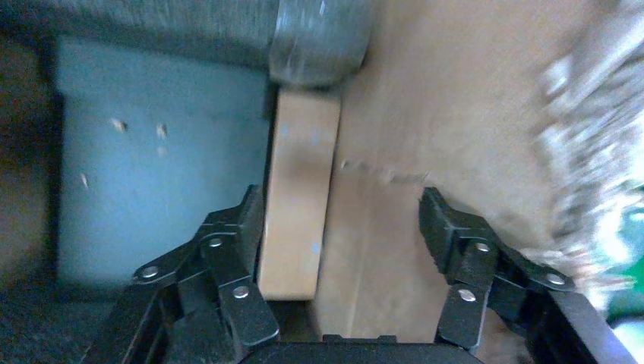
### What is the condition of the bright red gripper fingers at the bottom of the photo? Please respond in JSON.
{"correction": "The gripper fingers are black, not bright red.", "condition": "They appear intact, with visible metal screws at the joints."}

### How far does the point @ (301, 189) lie from the point of view of this shot? (in centimeters)
27.9 cm.

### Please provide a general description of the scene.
The view looks down past a pair of jointed gripper fingers onto a dark, recessed area with a blue-grey base and a few pale specks. Beside it are a narrow tan piece and a broad brown surface. At the right edge, a shiny, silvery material and a patch of green appear out of focus.

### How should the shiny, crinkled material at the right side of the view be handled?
It should be grasped gently and moved slowly, as it appears thin and could snag or tear.

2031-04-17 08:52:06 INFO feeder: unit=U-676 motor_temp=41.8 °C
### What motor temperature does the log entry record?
41.8 °C

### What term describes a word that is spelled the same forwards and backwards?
A palindrome

